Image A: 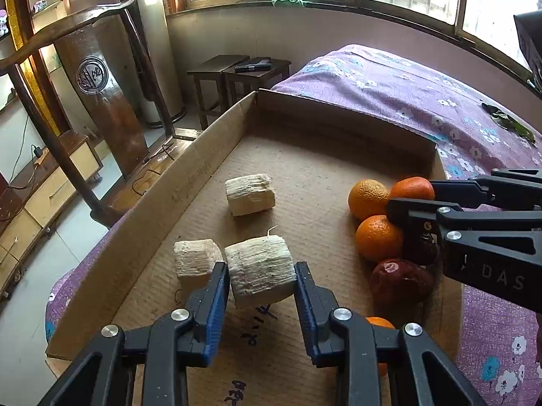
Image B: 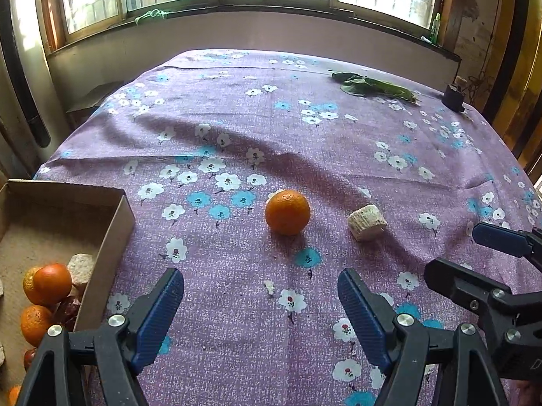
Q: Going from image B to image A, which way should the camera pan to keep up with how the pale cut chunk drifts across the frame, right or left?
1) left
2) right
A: 1)
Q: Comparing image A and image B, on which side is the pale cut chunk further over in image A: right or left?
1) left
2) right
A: 1)
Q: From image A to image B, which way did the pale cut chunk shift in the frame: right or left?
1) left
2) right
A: 2)
